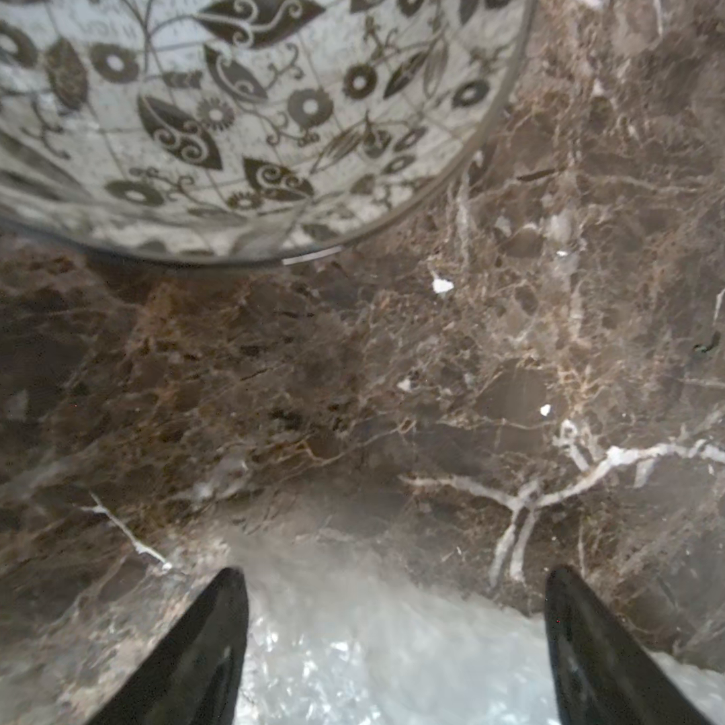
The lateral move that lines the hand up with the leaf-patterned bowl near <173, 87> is 0.050 metres to the left.
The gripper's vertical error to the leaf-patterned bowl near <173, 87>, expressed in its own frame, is 0.089 metres up.
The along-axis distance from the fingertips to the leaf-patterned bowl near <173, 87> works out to 0.053 metres.
